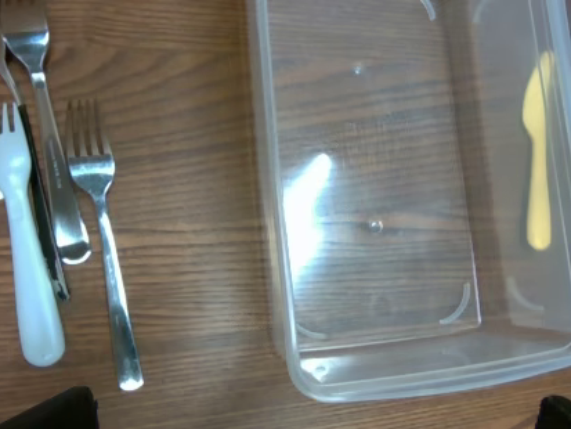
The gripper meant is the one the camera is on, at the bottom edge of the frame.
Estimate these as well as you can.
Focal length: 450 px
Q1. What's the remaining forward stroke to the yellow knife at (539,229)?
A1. 20.3 cm.

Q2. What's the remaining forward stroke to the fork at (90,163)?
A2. 19.6 cm.

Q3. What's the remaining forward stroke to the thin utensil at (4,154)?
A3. 18.5 cm.

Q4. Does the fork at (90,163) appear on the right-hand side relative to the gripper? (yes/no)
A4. No.

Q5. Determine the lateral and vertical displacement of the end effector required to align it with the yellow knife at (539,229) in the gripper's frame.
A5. Right: 14.8 cm / down: 4.6 cm.

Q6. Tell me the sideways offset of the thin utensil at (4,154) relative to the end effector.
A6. Left: 18.1 cm.

